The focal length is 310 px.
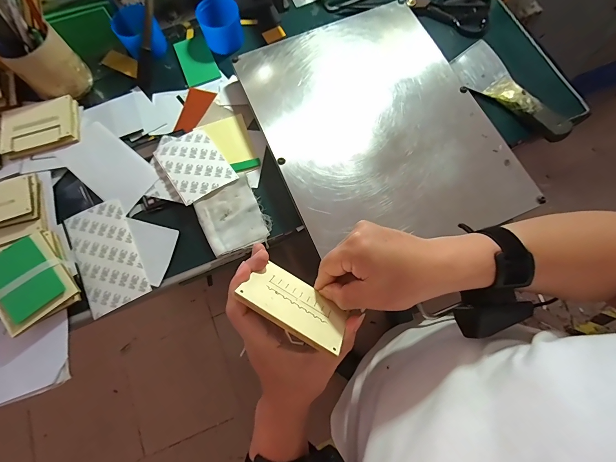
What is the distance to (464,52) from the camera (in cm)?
50.7

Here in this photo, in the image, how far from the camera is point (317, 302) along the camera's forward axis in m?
0.300

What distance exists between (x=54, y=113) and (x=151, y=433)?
47.56 inches

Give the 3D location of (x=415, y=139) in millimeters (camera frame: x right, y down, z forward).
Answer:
(146, -123, 417)

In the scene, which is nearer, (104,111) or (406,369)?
(406,369)

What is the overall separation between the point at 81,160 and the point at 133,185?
94mm

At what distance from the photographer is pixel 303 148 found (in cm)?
41.7

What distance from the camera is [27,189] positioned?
1.314 ft

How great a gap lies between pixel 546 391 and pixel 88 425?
5.144ft

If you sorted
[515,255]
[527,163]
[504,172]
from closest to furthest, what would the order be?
[515,255] < [504,172] < [527,163]

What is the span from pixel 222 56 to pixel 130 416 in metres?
1.349

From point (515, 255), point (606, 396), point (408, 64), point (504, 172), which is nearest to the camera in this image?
point (606, 396)

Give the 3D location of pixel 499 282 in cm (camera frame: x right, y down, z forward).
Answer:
(16.6, 4.5, 26.6)

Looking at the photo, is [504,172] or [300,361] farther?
[504,172]

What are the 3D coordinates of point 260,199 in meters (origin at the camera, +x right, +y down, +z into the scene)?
(-0.067, -0.045, 0.436)

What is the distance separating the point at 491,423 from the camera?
0.207 metres

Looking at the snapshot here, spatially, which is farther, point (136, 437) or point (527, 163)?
point (527, 163)

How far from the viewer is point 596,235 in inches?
10.91

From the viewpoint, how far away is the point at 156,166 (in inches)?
17.41

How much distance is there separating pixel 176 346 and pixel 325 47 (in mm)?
1181

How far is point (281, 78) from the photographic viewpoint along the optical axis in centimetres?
44.5

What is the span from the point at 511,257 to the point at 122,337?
1396 mm

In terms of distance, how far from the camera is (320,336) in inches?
10.24
